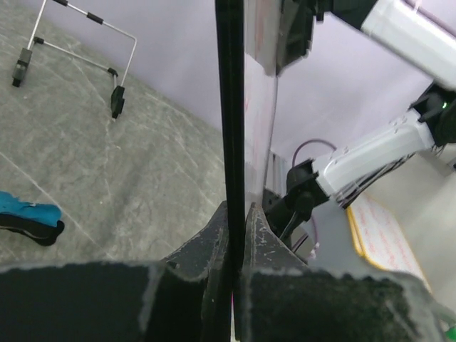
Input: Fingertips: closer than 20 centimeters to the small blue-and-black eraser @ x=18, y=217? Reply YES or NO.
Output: NO
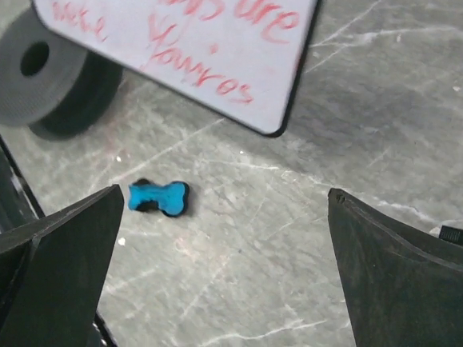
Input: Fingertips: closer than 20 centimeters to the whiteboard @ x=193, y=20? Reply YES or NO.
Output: YES
